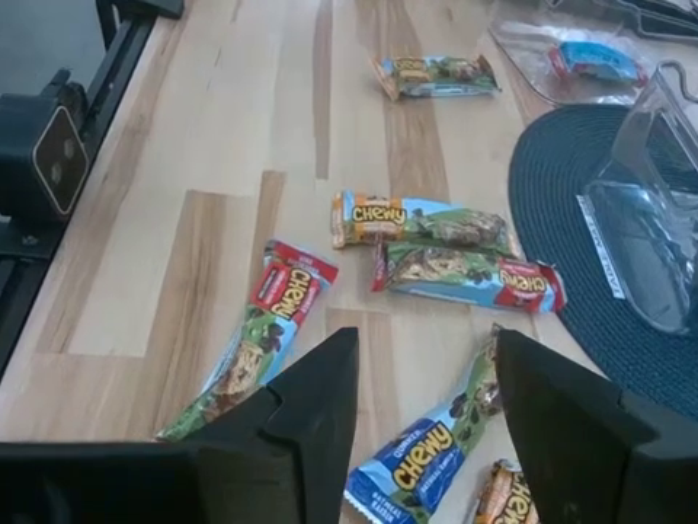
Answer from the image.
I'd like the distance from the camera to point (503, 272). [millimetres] about 290mm
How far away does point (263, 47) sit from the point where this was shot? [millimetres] about 407mm
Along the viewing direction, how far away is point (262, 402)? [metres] about 0.070m
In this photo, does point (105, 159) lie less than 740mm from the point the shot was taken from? yes
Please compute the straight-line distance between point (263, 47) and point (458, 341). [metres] about 0.297m
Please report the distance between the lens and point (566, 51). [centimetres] about 46.3cm
